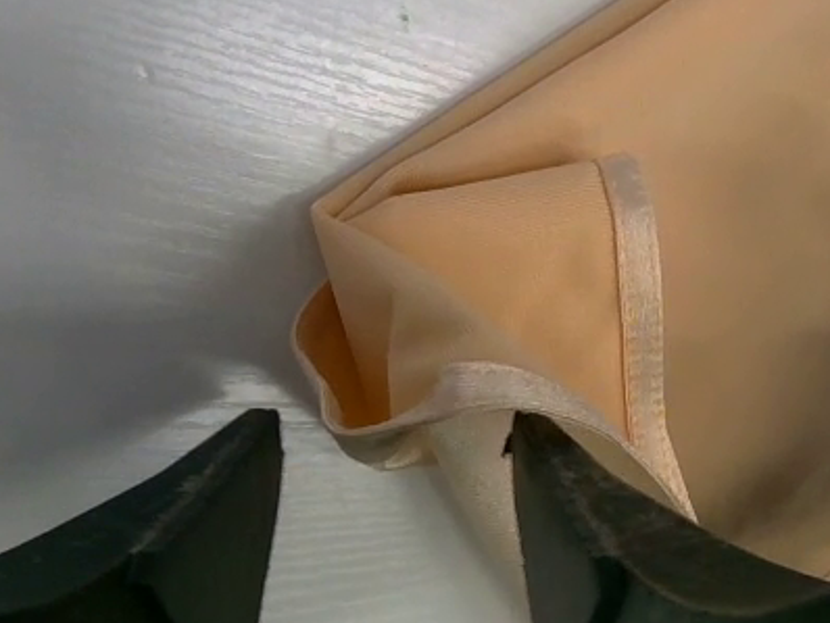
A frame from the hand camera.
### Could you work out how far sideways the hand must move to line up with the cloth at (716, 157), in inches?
Something like 3.2 inches right.

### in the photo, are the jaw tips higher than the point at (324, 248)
Nope.

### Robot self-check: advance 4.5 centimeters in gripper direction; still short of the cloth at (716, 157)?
Yep.

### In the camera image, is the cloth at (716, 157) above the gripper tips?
Yep.

